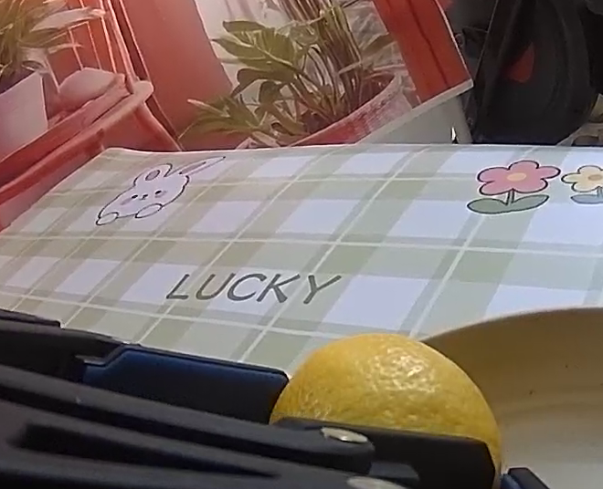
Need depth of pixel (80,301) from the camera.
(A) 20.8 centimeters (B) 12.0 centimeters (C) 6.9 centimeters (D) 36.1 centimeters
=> (D)
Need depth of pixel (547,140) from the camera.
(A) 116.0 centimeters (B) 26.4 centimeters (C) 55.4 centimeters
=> (A)
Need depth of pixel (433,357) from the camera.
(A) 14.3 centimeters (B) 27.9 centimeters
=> (A)
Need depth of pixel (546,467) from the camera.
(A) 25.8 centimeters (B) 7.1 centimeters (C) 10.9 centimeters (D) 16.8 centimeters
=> (D)
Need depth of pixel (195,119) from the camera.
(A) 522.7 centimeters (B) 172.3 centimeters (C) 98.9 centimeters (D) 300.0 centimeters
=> (C)
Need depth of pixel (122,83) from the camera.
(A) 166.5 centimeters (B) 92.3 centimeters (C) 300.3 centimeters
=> (B)
